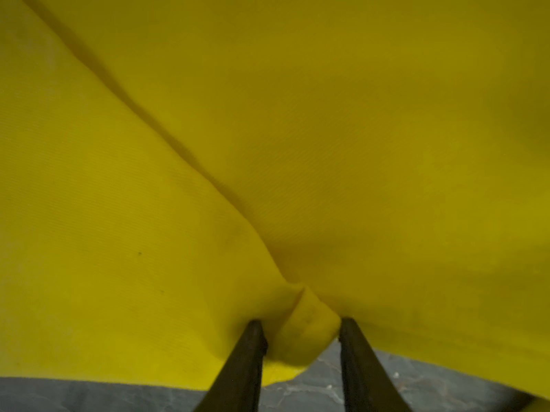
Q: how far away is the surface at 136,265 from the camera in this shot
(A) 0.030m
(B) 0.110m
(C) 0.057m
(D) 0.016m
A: (B) 0.110m
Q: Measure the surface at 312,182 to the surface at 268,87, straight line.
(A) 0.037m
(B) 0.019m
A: (A) 0.037m
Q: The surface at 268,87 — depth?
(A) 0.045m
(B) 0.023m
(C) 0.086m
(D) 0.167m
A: (C) 0.086m
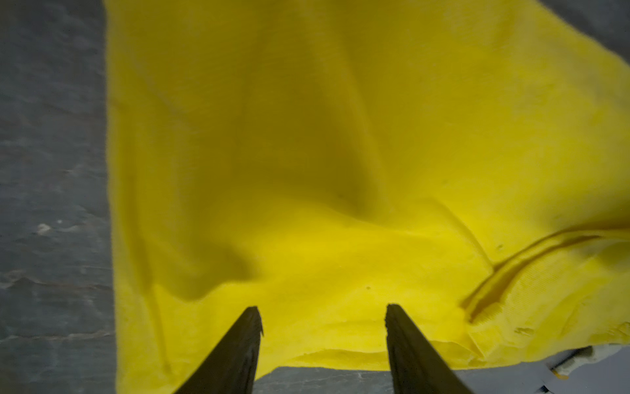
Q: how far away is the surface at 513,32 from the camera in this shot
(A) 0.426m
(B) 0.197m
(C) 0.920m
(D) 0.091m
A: (D) 0.091m
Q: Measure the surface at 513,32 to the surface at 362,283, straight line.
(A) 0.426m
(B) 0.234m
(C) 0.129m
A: (C) 0.129m
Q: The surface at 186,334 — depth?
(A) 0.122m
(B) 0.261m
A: (A) 0.122m
